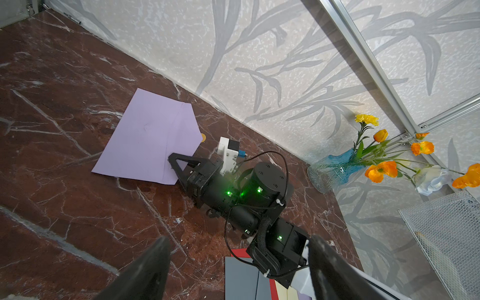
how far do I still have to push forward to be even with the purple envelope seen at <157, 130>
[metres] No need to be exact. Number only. 0.29
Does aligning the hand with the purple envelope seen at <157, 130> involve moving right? no
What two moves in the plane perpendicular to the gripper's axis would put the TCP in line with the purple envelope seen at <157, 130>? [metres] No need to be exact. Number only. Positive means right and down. -0.18, 0.05
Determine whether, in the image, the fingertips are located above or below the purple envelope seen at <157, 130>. below
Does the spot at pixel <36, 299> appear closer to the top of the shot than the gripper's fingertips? no
